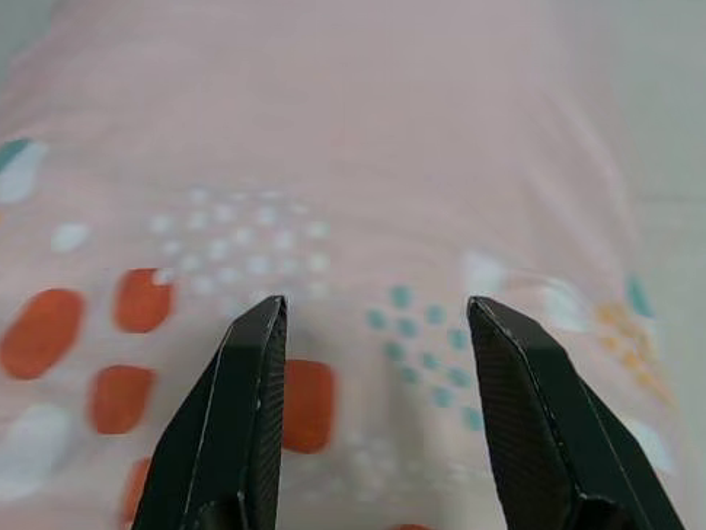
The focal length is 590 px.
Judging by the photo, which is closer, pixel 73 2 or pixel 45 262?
pixel 45 262

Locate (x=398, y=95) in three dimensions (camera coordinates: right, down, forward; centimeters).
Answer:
(1.9, -7.0, 24.1)

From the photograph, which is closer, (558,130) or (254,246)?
(254,246)

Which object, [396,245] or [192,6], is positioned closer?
[396,245]

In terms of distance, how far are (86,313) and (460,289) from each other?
0.356ft

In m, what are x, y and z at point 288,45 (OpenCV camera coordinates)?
(-0.028, -0.096, 0.253)

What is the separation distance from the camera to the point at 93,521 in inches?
5.26

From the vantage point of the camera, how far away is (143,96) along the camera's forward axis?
224 mm

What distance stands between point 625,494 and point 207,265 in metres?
0.130

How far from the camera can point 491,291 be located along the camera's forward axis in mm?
184

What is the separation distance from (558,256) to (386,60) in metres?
0.113

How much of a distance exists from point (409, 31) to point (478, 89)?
0.047m

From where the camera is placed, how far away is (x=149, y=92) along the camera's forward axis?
0.740 ft

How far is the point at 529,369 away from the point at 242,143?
152 millimetres

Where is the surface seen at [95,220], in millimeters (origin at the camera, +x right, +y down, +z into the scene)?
(-81, -14, 184)

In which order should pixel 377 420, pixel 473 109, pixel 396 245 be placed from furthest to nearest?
pixel 473 109, pixel 396 245, pixel 377 420

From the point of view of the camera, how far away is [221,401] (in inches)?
3.16

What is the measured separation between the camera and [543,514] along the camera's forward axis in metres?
0.079

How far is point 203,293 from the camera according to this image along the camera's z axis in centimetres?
16.8

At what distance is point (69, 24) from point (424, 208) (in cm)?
20.0

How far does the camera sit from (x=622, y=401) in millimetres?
174

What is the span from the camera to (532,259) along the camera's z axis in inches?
7.94

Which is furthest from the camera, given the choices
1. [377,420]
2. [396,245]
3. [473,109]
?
[473,109]
